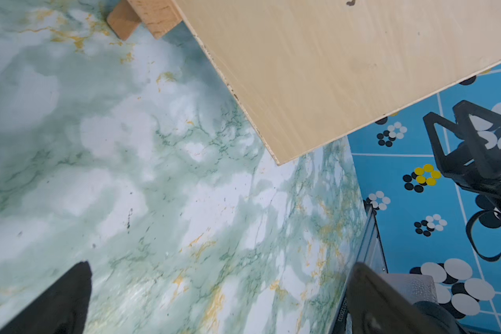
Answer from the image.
To be in line with the plywood board located at [345, 7], the fingertips should slide 0.083 m to the right.
In the end effector frame, the vertical misalignment between the approach axis and the plywood board located at [345, 7] is 0.075 m up.
The plywood board located at [345, 7] is at a depth of 0.170 m.
